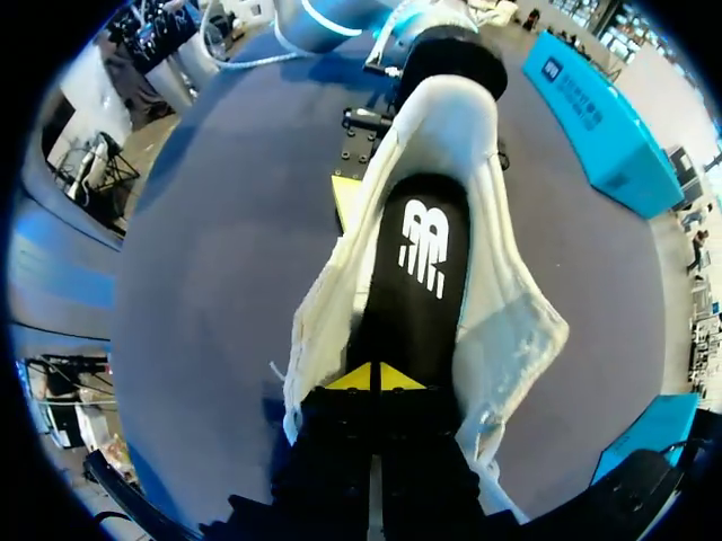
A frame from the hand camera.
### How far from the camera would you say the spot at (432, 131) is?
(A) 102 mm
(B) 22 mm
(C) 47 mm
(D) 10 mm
A

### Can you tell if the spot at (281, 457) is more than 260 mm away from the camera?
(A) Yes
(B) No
B

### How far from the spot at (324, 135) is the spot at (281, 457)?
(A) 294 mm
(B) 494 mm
A

